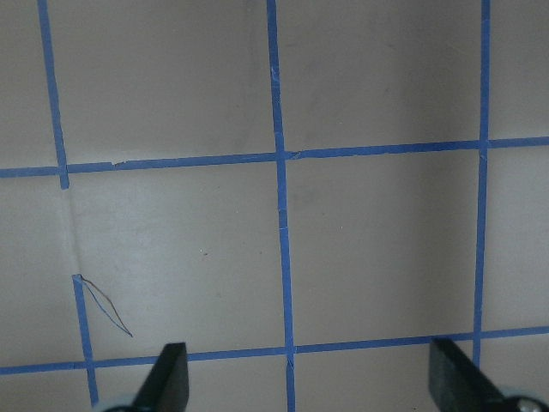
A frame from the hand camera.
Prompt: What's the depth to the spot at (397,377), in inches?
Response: 20.1 in

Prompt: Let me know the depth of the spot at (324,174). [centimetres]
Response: 46.5 cm

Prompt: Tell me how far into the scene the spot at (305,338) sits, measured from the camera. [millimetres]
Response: 497 mm

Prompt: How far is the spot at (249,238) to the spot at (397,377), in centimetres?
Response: 26.4 cm

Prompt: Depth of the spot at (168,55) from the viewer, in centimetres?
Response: 43.5 cm

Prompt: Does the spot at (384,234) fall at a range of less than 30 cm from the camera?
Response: no

